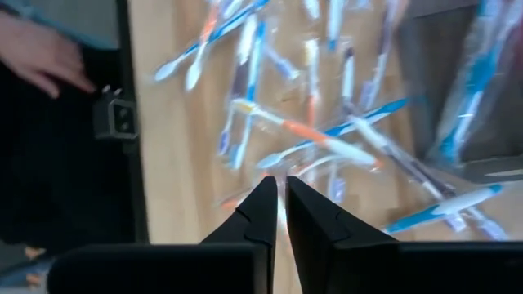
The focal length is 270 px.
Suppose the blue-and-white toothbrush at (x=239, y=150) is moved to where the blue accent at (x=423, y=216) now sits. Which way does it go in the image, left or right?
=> Right.
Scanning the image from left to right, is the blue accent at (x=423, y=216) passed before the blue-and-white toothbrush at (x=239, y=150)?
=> No.
